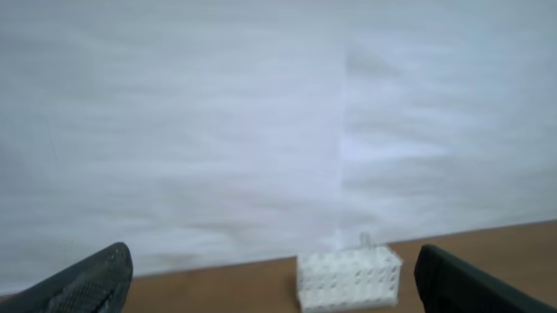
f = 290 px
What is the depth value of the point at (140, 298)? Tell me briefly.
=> About 57 centimeters.
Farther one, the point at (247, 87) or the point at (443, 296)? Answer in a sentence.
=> The point at (247, 87) is deeper.
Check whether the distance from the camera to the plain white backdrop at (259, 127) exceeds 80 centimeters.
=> no
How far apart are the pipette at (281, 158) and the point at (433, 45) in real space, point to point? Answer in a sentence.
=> I can't see the pipette here.
